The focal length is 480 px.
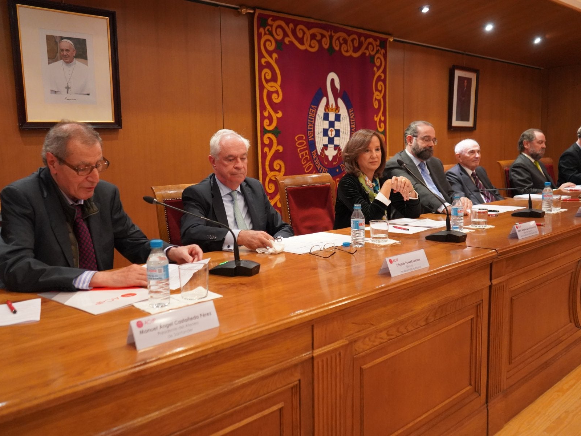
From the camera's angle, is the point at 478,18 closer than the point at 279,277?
No

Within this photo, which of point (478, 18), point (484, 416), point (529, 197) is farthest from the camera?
point (478, 18)

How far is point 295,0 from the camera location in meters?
3.85

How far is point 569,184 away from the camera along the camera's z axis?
4.56 metres

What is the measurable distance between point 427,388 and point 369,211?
1178mm

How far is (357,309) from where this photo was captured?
129 cm

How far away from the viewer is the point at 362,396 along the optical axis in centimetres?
133

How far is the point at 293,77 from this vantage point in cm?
427

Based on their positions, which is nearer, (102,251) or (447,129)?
(102,251)

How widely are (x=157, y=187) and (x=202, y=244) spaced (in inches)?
18.5

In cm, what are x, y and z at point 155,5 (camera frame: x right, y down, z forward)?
(-98, -155, 347)

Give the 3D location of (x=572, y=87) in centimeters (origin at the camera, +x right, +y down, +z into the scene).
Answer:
(428, -198, 732)

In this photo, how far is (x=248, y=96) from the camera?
4.07m

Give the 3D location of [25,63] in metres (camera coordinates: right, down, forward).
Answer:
(-1.63, -0.95, 2.91)

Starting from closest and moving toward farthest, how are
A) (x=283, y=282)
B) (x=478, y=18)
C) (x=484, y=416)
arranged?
(x=283, y=282) < (x=484, y=416) < (x=478, y=18)

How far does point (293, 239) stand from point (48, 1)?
7.40 ft

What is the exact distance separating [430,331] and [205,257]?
85 centimetres

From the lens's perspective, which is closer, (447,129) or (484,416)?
(484,416)

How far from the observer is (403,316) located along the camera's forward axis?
144 centimetres

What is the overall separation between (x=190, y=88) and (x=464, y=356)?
2.86 metres

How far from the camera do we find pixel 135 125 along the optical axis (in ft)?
11.3

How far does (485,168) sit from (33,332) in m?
6.67

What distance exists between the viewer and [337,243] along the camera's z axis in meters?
2.00
